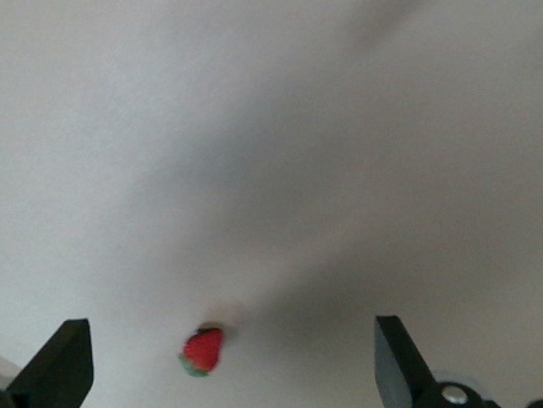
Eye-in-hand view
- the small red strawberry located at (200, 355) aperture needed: 0.028 metres.
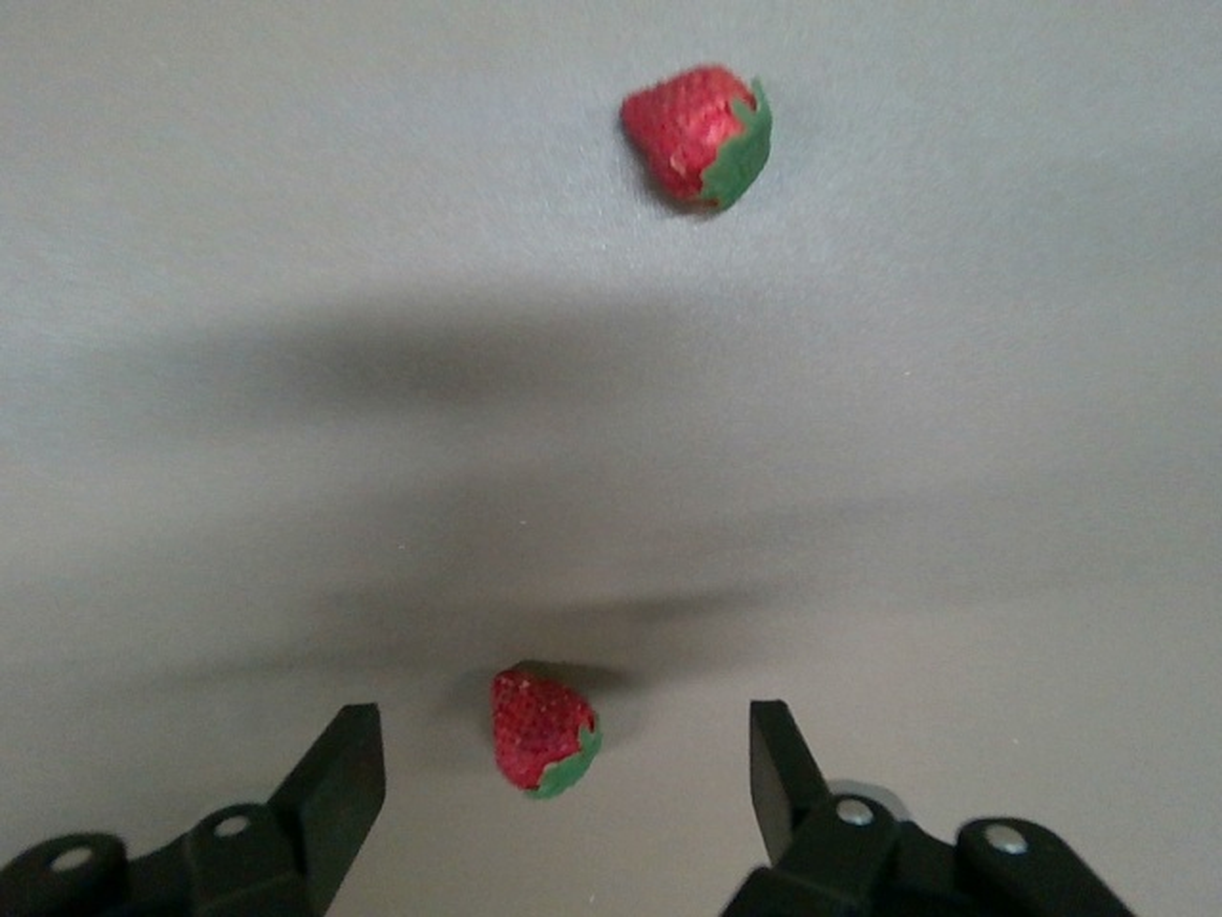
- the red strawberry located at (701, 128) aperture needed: 0.030 metres.
